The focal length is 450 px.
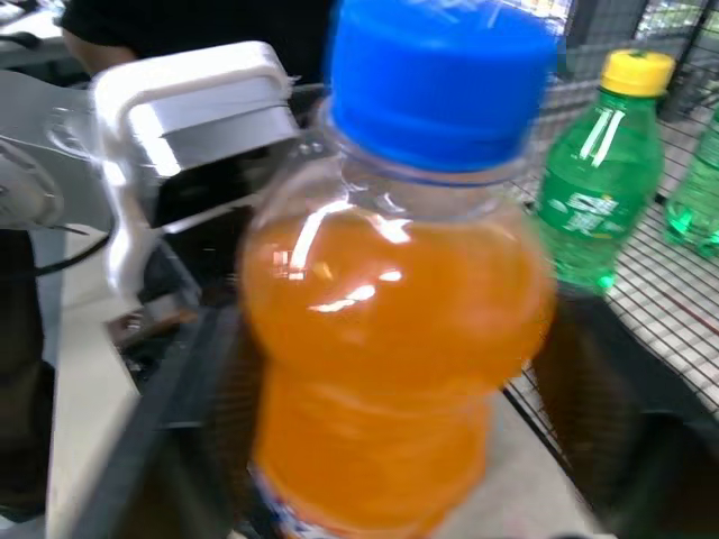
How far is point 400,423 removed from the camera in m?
0.078

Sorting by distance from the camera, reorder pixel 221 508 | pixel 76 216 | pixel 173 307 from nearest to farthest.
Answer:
pixel 221 508 < pixel 173 307 < pixel 76 216

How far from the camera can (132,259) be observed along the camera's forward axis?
0.460ft

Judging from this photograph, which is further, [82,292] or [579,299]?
[82,292]

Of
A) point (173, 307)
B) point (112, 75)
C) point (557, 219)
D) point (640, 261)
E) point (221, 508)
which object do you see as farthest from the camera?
point (640, 261)

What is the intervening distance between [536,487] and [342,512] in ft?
0.517

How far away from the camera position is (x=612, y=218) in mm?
240

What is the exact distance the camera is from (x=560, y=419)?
0.078 metres

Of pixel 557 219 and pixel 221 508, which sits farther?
pixel 557 219

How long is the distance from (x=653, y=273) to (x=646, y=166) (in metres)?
0.148

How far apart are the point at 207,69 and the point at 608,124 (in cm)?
20.6

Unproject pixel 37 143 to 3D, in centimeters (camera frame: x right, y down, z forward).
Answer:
(-13.0, -5.1, 17.9)

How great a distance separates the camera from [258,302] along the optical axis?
0.074 m

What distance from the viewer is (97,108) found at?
0.098 metres

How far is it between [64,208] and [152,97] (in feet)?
0.425

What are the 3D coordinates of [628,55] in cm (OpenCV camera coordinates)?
(13.3, -10.3, 21.2)

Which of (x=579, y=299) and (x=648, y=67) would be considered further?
(x=648, y=67)

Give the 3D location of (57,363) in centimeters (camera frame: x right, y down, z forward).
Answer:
(-17.7, 5.7, 26.1)

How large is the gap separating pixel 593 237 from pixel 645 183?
0.123 ft

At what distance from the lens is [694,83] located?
0.542 meters

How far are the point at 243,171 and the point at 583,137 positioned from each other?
19.9 centimetres

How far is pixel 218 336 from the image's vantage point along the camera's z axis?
72mm

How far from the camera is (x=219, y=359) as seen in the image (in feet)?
0.224
